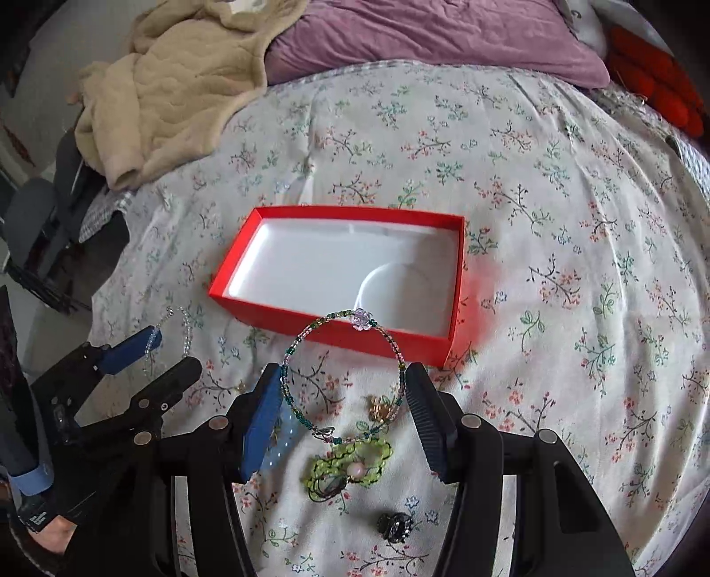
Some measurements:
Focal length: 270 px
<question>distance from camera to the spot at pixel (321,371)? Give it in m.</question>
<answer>0.204 m.</answer>
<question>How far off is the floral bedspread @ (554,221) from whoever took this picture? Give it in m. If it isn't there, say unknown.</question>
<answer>0.206 m.</answer>
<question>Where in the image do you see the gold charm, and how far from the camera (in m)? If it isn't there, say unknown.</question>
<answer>(381,406), 0.187 m</answer>
